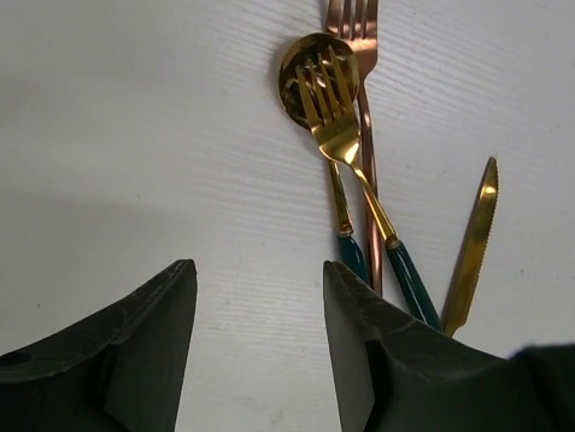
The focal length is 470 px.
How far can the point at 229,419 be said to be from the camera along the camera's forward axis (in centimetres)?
27.2

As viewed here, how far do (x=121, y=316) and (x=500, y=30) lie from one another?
0.811ft

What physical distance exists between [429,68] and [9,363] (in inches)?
9.24

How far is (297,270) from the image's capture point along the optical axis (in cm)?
25.8

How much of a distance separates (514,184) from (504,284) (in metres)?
0.065

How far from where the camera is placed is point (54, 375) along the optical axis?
60mm

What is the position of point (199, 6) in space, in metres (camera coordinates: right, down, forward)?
(-0.040, -0.094, 0.210)

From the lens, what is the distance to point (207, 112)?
22.3 centimetres

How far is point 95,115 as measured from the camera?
0.690ft

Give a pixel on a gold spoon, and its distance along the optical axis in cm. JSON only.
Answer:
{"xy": [310, 69], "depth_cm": 21.3}

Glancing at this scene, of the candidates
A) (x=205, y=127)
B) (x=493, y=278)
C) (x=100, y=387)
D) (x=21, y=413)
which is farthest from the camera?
(x=493, y=278)

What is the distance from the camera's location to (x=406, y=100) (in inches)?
9.81

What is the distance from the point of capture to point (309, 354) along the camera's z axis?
275mm

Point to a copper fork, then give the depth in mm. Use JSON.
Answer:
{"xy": [358, 7], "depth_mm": 224}

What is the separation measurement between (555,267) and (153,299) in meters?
0.287

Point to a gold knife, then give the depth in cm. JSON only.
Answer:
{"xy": [474, 243], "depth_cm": 28.3}

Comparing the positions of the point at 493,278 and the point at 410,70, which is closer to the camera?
the point at 410,70

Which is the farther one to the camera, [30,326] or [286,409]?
[286,409]

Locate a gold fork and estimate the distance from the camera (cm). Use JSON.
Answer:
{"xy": [338, 122], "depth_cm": 22.7}

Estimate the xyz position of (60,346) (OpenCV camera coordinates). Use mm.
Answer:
(-40, 23, 80)

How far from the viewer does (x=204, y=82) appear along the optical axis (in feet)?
0.719
